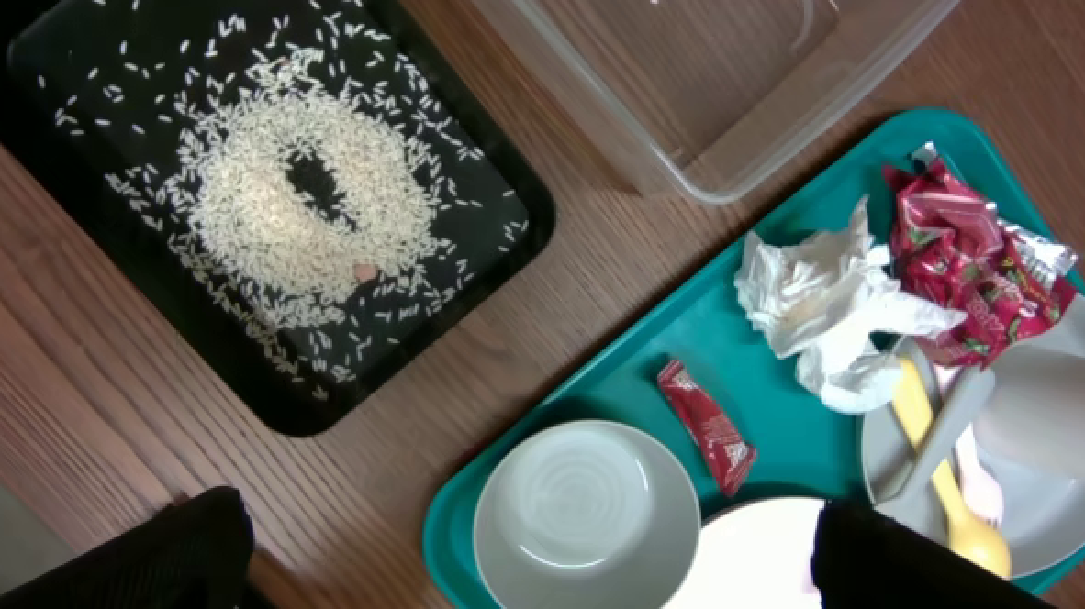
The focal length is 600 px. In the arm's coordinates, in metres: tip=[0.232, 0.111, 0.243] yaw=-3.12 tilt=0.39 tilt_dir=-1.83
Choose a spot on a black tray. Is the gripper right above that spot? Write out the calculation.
Black tray: at (68, 164)
Where the gripper would land: (483, 333)
Error right in the picture ≈ -0.219 m
Error up in the picture ≈ 0.092 m
Picture right, in the arm's axes = (cos(yaw), sin(yaw)) = (cos(-3.12), sin(-3.12)) = (-1.000, -0.022)
Picture up, in the arm's axes = (-sin(yaw), cos(yaw)) = (0.022, -1.000)
Move = error right · picture right + error up · picture up = -0.219 · (-1.000, -0.022) + 0.092 · (0.022, -1.000) = (0.221, -0.087) m
Target = tip + move = (0.232, 0.111) + (0.221, -0.087) = (0.453, 0.024) m
Length of the move = √(0.221² + (-0.087)²) = 0.238 m
Lined up (within 0.02 m)? 0.238 ≥ 0.02, so no
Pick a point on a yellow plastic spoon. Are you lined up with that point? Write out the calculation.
Yellow plastic spoon: at (970, 531)
Where the gripper would land: (483, 333)
Error right in the picture ≈ 0.292 m
Error up in the picture ≈ -0.119 m
Picture right, in the arm's axes = (cos(yaw), sin(yaw)) = (cos(-3.12), sin(-3.12)) = (-1.000, -0.022)
Picture up, in the arm's axes = (-sin(yaw), cos(yaw)) = (0.022, -1.000)
Move = error right · picture right + error up · picture up = 0.292 · (-1.000, -0.022) + (-0.119) · (0.022, -1.000) = (-0.295, 0.113) m
Target = tip + move = (0.232, 0.111) + (-0.295, 0.113) = (-0.063, 0.224) m
Length of the move = √((-0.295)² + 0.113²) = 0.316 m
Lined up (within 0.02 m)? 0.316 ≥ 0.02, so no
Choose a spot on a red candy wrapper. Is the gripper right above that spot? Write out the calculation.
Red candy wrapper: at (729, 455)
Where the gripper would land: (483, 333)
Error right in the picture ≈ 0.142 m
Error up in the picture ≈ -0.071 m
Picture right, in the arm's axes = (cos(yaw), sin(yaw)) = (cos(-3.12), sin(-3.12)) = (-1.000, -0.022)
Picture up, in the arm's axes = (-sin(yaw), cos(yaw)) = (0.022, -1.000)
Move = error right · picture right + error up · picture up = 0.142 · (-1.000, -0.022) + (-0.071) · (0.022, -1.000) = (-0.144, 0.068) m
Target = tip + move = (0.232, 0.111) + (-0.144, 0.068) = (0.088, 0.179) m
Length of the move = √((-0.144)² + 0.068²) = 0.159 m
Lined up (within 0.02 m)? 0.159 ≥ 0.02, so no
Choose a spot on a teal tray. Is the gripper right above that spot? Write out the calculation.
Teal tray: at (698, 329)
Where the gripper would land: (483, 333)
Error right in the picture ≈ 0.127 m
Error up in the picture ≈ 0.002 m
Picture right, in the arm's axes = (cos(yaw), sin(yaw)) = (cos(-3.12), sin(-3.12)) = (-1.000, -0.022)
Picture up, in the arm's axes = (-sin(yaw), cos(yaw)) = (0.022, -1.000)
Move = error right · picture right + error up · picture up = 0.127 · (-1.000, -0.022) + 0.002 · (0.022, -1.000) = (-0.127, -0.005) m
Target = tip + move = (0.232, 0.111) + (-0.127, -0.005) = (0.105, 0.106) m
Length of the move = √((-0.127)² + (-0.005)²) = 0.127 m
Lined up (within 0.02 m)? 0.127 ≥ 0.02, so no
